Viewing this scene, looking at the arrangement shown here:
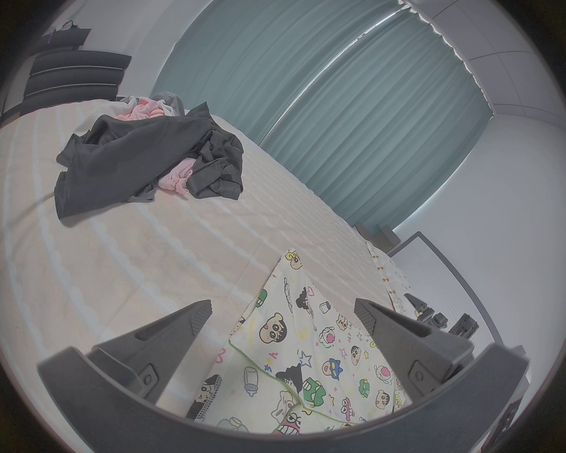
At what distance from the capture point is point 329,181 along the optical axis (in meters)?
1.40

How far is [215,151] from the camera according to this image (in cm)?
31.8

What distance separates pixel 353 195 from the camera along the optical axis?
4.695 ft

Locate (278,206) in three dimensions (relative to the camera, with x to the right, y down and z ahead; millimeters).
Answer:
(-12, -73, 547)

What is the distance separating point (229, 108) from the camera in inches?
47.13

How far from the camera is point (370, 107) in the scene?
100.7 cm

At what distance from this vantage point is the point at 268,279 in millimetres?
282

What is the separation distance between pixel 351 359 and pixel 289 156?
1.45 m

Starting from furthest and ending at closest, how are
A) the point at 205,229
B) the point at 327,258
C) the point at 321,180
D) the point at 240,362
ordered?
the point at 321,180 → the point at 327,258 → the point at 205,229 → the point at 240,362

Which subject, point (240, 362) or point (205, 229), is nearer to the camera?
point (240, 362)

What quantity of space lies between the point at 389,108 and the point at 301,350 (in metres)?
1.73

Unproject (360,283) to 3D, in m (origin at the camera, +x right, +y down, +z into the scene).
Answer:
(0.324, 0.234, 0.561)

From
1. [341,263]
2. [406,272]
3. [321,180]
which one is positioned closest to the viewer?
[341,263]

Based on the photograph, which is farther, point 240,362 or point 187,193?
point 187,193

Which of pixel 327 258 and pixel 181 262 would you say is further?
pixel 327 258

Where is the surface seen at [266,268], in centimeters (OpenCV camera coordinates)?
(-3.2, 8.5, 29.8)

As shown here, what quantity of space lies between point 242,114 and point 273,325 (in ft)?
5.27

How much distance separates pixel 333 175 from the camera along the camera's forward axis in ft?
4.47

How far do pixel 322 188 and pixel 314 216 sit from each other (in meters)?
0.80

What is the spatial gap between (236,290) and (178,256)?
10.2 cm

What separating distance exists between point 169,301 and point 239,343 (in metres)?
0.10

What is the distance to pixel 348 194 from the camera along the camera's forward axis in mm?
1433

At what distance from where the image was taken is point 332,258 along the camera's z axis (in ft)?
1.77
